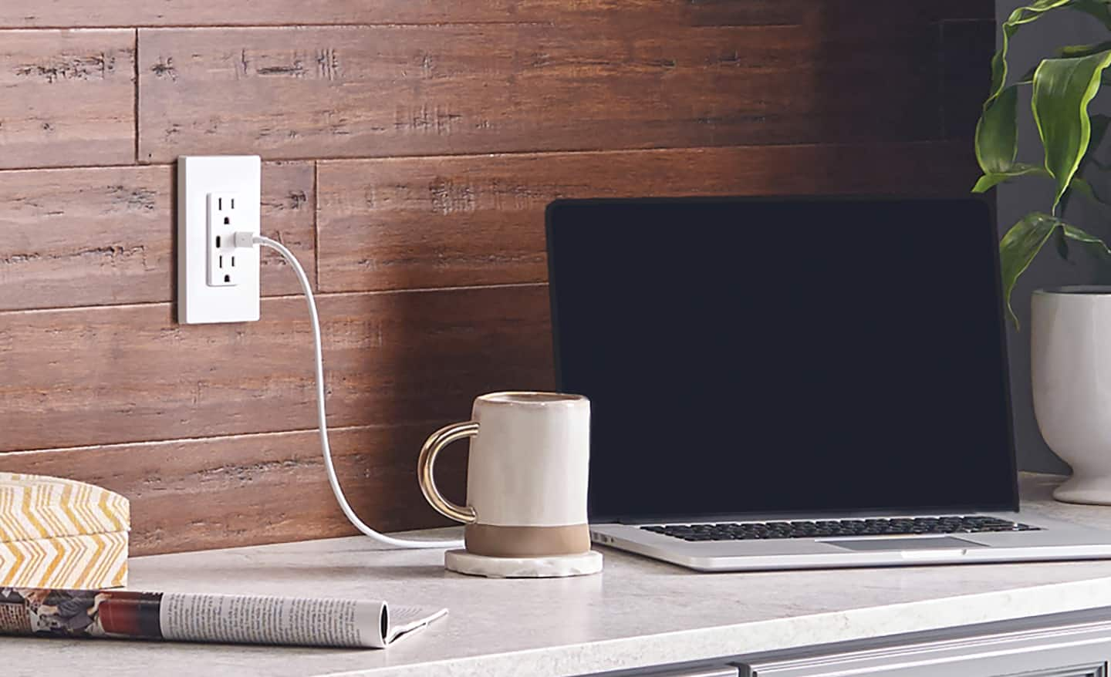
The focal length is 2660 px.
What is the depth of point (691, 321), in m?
1.944
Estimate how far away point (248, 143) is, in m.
1.895
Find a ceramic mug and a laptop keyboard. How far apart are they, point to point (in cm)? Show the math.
Ceramic mug: pixel (519, 474), depth ≈ 177.2 cm
Laptop keyboard: pixel (837, 530), depth ≈ 189.3 cm
Difference in the image plane ≈ 22.9 cm
Depth difference = 189.3 - 177.2 = 12.1 cm
Total distance = √(difference in the image plane² + depth difference²) = √(22.9² + 12.1²) = 25.9 cm
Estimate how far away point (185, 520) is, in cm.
188.3
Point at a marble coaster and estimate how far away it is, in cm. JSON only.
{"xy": [523, 565], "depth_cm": 176.3}
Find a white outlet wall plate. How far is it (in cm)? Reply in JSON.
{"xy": [211, 220], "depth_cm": 187.9}
